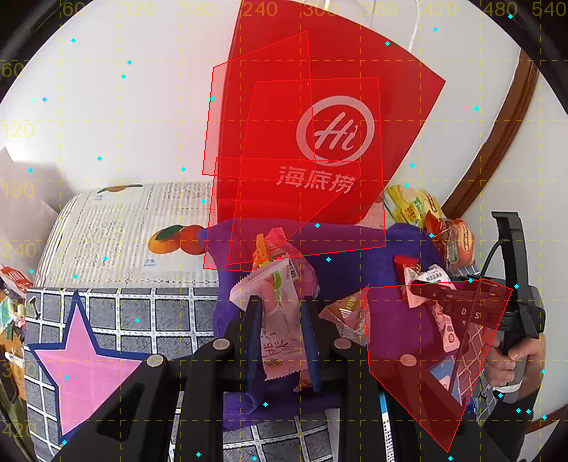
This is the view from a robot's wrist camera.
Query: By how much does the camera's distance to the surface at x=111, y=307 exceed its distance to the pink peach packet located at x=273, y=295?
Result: 4.8 cm.
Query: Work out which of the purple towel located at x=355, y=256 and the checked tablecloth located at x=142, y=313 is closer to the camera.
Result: The checked tablecloth.
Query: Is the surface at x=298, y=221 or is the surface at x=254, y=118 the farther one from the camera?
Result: The surface at x=298, y=221.
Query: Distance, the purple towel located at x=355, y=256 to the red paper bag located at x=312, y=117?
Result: 19.7 cm.
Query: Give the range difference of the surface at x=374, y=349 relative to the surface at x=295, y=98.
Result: 6.5 cm.
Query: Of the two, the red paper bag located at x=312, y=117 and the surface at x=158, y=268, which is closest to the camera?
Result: The red paper bag located at x=312, y=117.
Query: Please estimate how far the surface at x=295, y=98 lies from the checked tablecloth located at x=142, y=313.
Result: 25.5 cm.
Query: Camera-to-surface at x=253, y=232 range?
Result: 25.0 cm.
